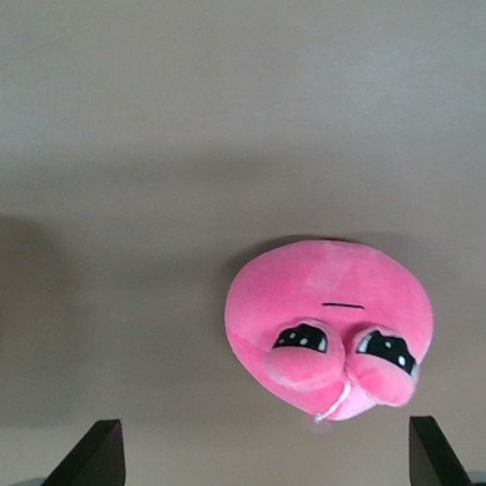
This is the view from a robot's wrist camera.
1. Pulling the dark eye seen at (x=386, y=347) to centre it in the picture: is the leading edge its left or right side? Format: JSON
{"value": "left"}
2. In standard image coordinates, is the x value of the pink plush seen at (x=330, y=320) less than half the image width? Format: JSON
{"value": "no"}
